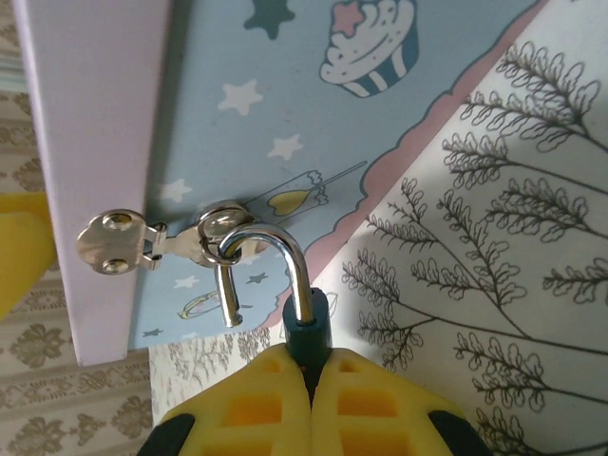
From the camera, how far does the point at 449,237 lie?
0.081m

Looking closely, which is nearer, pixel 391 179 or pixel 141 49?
pixel 141 49

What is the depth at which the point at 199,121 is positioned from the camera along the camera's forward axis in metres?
0.062

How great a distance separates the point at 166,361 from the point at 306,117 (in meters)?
0.434

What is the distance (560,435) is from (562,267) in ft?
0.094

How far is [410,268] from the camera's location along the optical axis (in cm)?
9.2

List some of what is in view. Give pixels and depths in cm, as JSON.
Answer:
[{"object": "metal hasp", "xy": [114, 242], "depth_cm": 7.5}, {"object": "padlock", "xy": [306, 328], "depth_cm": 8.4}]

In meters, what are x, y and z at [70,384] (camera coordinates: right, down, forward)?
(-0.385, 0.255, 0.598)

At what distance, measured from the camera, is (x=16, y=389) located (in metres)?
0.566

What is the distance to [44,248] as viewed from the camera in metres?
0.098

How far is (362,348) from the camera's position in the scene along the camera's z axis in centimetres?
10.9

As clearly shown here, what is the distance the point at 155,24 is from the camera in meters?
0.047

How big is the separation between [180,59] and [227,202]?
3.3 cm

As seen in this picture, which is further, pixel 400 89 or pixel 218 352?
pixel 218 352

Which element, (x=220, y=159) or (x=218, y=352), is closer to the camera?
(x=220, y=159)

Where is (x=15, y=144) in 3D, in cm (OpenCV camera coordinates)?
(-50.1, -14.3, 63.1)

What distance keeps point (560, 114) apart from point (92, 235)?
8.7 centimetres

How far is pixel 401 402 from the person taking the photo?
6.7cm
